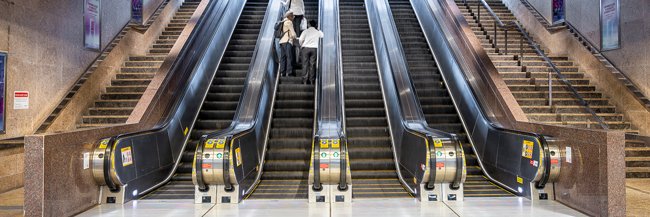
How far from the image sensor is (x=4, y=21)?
5.78 m

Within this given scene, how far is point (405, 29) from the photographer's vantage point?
1084cm

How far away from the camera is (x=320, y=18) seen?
10.5 metres

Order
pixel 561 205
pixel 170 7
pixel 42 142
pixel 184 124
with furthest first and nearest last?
pixel 170 7 → pixel 184 124 → pixel 561 205 → pixel 42 142

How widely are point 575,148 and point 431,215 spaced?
1851 mm

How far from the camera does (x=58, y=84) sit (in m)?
6.95

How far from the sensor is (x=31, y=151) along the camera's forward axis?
12.6 feet

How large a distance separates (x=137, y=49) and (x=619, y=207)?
31.5 ft

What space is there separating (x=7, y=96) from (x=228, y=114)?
11.0 ft

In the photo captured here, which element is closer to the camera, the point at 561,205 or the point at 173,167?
the point at 561,205

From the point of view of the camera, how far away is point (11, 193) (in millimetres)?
5555

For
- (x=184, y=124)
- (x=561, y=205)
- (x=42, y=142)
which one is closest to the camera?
(x=42, y=142)

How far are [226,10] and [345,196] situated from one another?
6783 millimetres

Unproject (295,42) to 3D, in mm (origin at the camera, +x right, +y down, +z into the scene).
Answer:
(-668, -1508, 8891)

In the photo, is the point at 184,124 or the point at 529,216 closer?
the point at 529,216

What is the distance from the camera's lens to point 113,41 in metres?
8.70

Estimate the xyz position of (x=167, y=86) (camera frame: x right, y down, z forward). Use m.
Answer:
(-2.74, -0.39, 6.71)

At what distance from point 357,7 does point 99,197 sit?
960 cm

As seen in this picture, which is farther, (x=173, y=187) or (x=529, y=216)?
(x=173, y=187)

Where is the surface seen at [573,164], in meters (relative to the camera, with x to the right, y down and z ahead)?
(2.86, 0.64, 4.45)

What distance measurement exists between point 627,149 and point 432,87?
3.55 metres

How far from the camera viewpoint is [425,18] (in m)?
10.4

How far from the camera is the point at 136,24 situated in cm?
949
